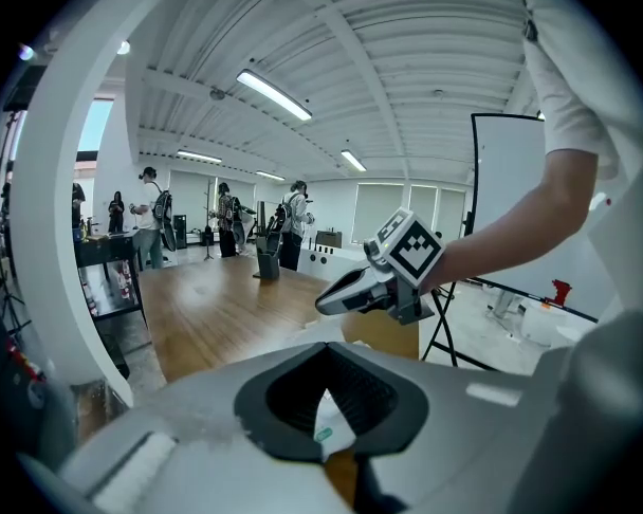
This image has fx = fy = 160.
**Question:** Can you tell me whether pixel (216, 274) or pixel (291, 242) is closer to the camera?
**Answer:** Pixel (216, 274) is closest.

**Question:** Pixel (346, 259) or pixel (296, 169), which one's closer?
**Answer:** Pixel (346, 259) is nearer the lens.

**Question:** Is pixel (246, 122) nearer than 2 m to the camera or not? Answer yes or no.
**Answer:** no

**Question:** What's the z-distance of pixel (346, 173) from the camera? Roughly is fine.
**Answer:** Estimated at 4.4 m.

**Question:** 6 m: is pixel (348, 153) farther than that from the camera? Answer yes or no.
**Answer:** no

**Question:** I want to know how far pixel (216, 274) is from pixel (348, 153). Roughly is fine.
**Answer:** roughly 3.4 m

